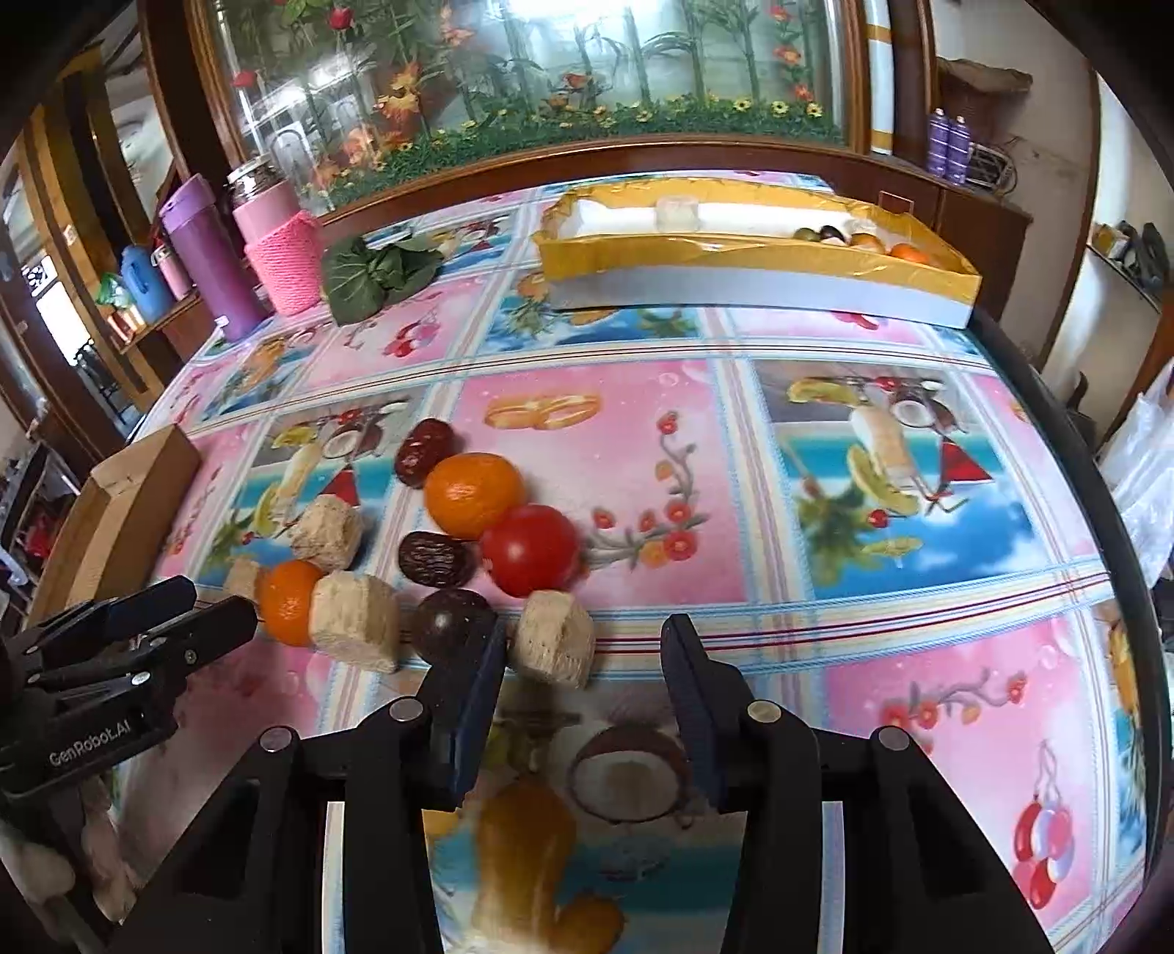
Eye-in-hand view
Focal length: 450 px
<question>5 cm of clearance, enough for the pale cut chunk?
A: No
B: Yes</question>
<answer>B</answer>
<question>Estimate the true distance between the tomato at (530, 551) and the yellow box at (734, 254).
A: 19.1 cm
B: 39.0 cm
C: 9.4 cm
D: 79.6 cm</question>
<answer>A</answer>
